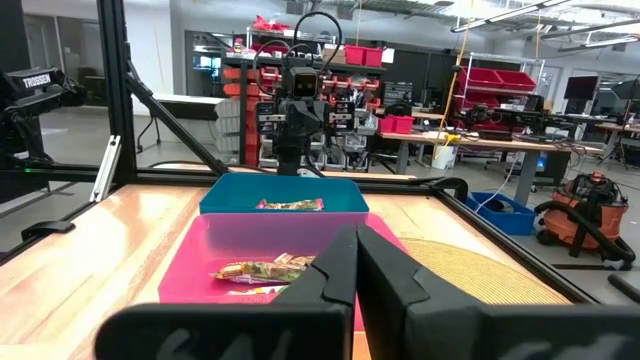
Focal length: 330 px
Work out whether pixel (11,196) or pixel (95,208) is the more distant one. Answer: That's pixel (11,196).
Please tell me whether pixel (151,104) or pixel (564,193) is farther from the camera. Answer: Pixel (564,193).
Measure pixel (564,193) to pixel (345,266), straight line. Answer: Best guess: 3.001 m.
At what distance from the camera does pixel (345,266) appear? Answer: The depth is 0.073 m.
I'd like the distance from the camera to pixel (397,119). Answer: The camera is 2.389 m from pixel (397,119).
